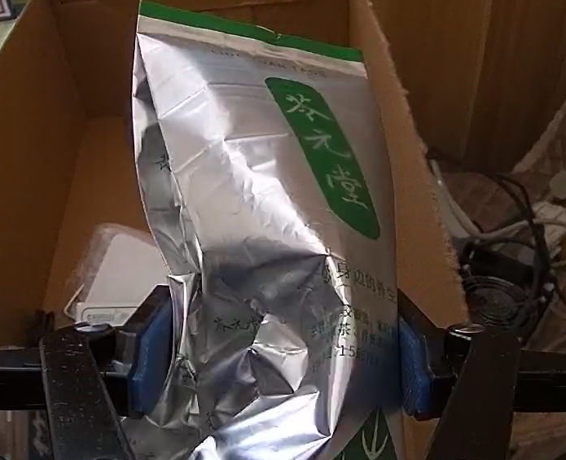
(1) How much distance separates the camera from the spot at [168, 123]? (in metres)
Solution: 0.136 m
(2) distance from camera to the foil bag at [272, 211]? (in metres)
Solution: 0.119 m
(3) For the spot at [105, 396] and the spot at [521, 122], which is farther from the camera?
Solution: the spot at [521, 122]
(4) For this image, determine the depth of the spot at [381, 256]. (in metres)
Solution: 0.120 m
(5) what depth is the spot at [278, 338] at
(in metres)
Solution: 0.116 m
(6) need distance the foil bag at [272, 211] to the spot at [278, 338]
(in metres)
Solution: 0.025 m
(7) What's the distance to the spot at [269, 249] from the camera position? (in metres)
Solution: 0.116 m
